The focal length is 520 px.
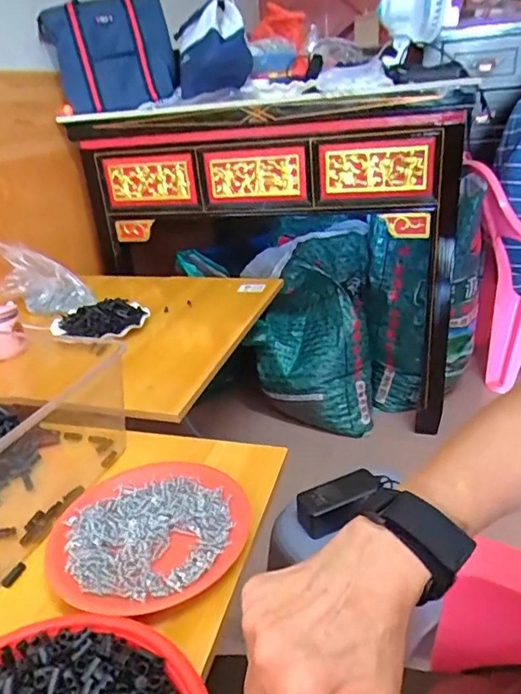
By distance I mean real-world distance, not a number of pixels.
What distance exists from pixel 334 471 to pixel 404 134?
0.959m

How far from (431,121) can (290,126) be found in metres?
0.301

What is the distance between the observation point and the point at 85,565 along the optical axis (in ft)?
1.605

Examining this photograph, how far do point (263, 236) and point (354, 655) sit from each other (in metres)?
1.443

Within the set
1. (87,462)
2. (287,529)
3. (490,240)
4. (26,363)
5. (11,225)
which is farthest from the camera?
(490,240)

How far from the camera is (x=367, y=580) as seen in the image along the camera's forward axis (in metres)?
0.278

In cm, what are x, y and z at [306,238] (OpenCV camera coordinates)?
(12.8, -30.5, 146.0)

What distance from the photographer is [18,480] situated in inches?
24.52

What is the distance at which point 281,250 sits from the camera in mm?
1514

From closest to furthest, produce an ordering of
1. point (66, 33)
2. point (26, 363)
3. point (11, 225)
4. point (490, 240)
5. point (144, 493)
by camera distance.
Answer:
point (144, 493), point (26, 363), point (66, 33), point (11, 225), point (490, 240)

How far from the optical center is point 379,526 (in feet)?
0.966

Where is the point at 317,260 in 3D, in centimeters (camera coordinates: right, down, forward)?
(16.5, -24.8, 150.2)

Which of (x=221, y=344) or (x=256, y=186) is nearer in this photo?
(x=256, y=186)

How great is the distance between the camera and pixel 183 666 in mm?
381

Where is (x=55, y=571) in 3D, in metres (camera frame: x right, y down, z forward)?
(-0.190, 0.208, 0.479)

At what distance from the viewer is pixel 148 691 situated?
36.6cm

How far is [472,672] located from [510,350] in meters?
1.331

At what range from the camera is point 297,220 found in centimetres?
142.0

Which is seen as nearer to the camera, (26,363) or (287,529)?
(287,529)

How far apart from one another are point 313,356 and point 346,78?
2.331 ft

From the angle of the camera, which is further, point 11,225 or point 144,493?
point 11,225

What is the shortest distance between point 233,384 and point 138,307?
717mm

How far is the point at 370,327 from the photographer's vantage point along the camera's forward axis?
1.636 m
